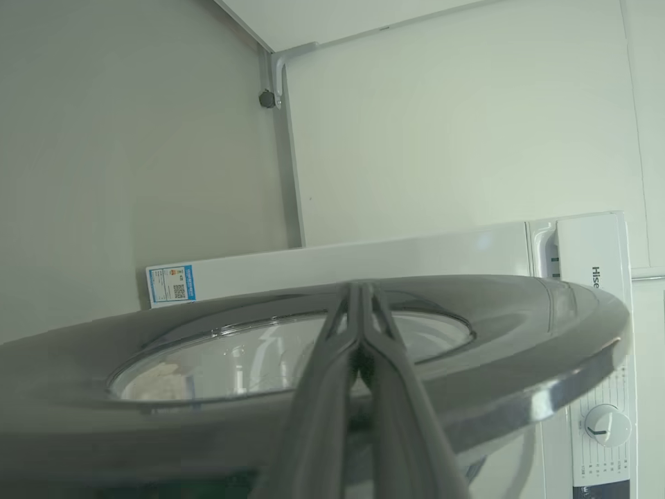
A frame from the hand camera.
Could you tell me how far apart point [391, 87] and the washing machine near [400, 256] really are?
Approximately 28.9 in.
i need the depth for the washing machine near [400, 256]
Its depth is about 19.7 in.
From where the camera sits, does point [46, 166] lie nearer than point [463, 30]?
yes
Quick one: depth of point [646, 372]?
Looks like 34.5 in.
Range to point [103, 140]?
Roughly 26.6 in from the viewpoint.
